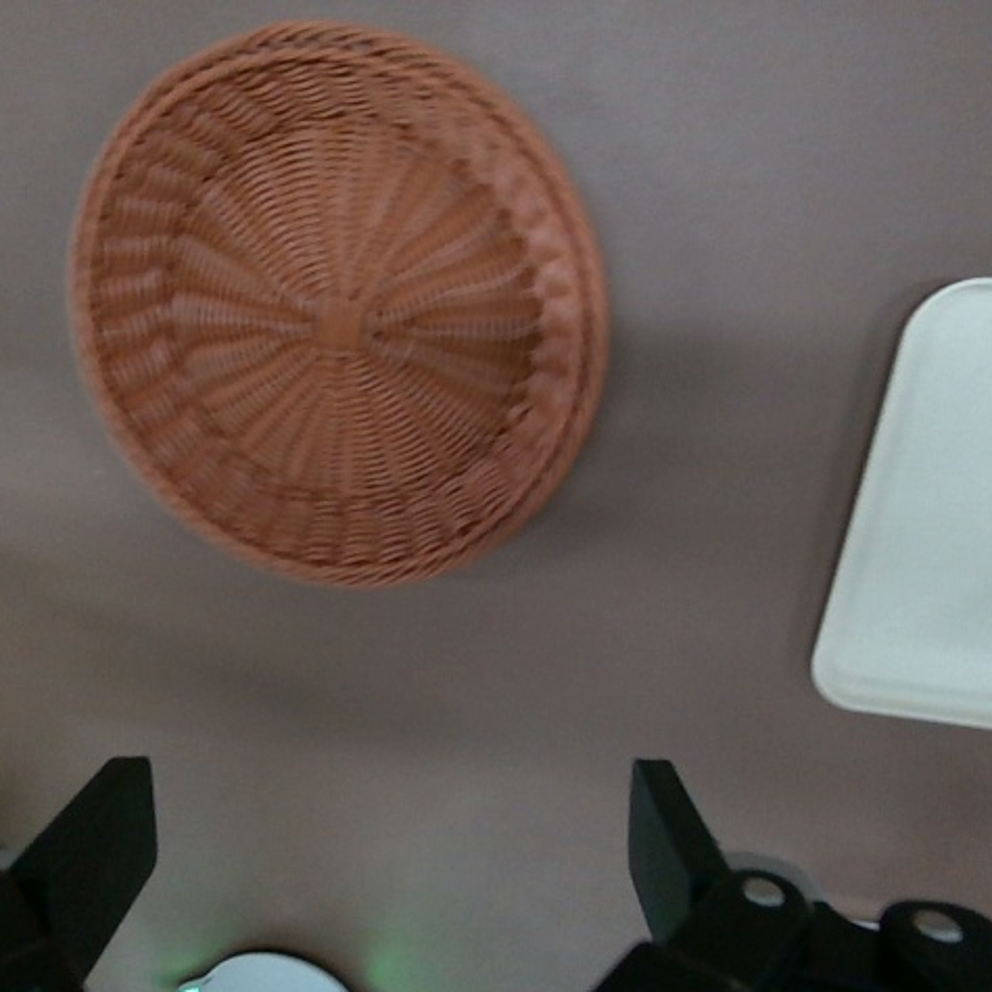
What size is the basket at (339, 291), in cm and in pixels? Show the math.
Real span ≈ 29.3 cm
Opposite edges: (211, 49), (467, 561)
Apparent span = √((467 - 211)² + (561 - 49)²) = 572 px
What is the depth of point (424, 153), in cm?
43.2
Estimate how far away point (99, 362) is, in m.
0.46
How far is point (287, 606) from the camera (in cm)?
56.0
